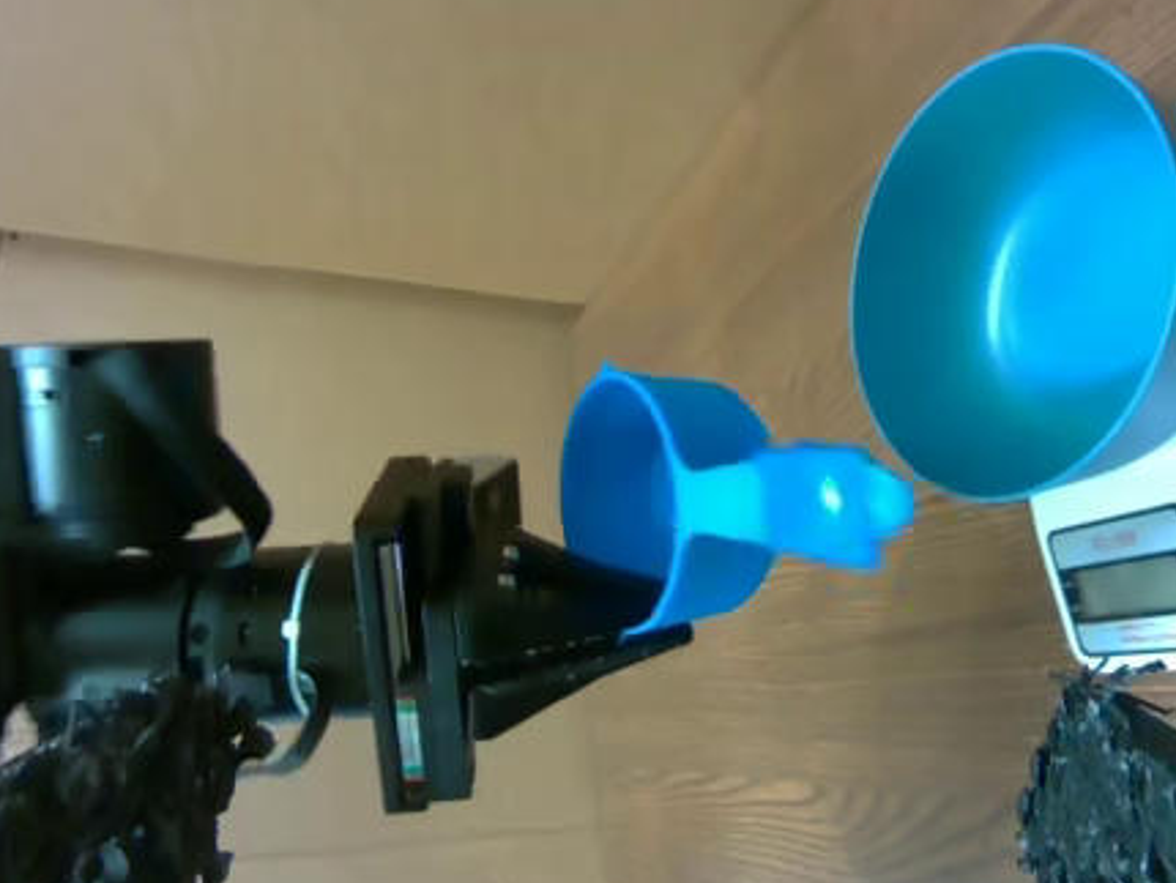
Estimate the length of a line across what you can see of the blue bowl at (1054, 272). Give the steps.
Physical span ≈ 15.9 cm
Edges: (920, 474), (1162, 103)
Span in the image = √((1162 - 920)² + (474 - 103)²) = 443 px
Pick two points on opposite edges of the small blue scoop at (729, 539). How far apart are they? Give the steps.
Physical span ≈ 6.4 cm
Edges: (718, 614), (749, 409)
Span in the image = √((749 - 718)² + (614 - 409)²) = 207 px
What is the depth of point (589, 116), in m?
0.737
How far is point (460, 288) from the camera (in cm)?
97.5
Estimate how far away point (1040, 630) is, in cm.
42.4
